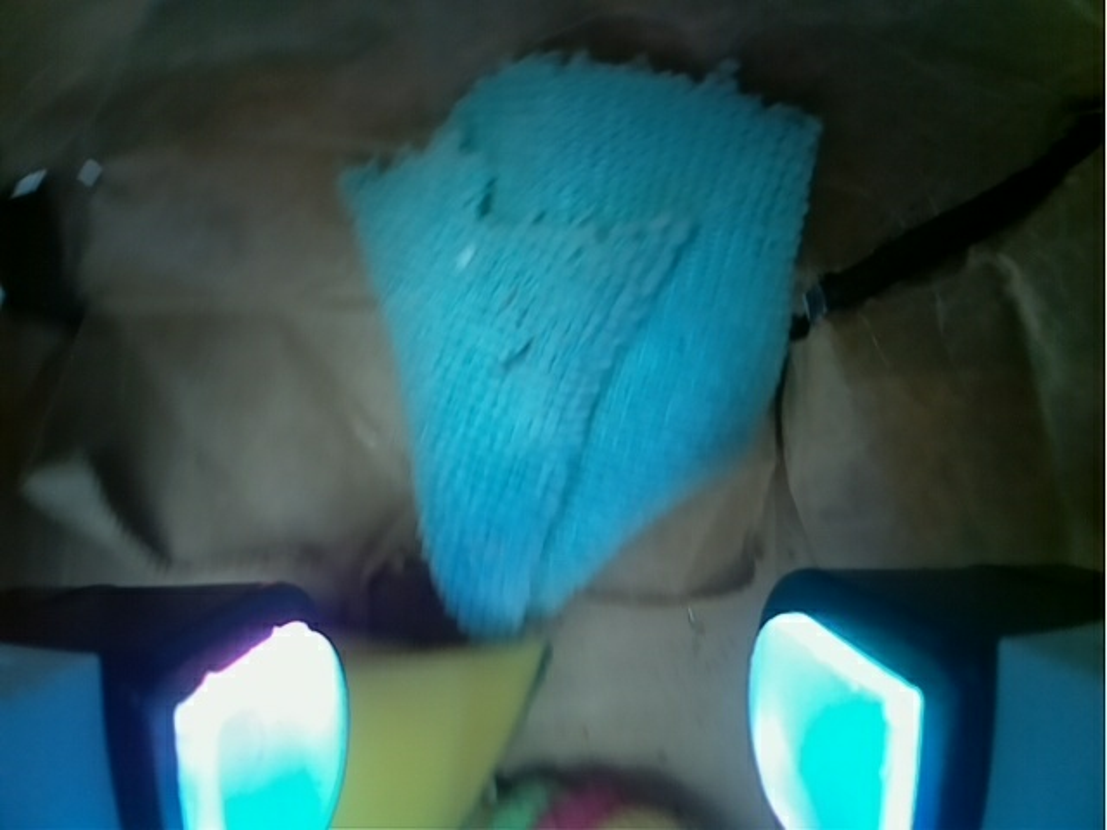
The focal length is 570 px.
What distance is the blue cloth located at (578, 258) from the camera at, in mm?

About 73 mm from the camera.

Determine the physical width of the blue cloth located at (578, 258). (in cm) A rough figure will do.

Looks like 6 cm.

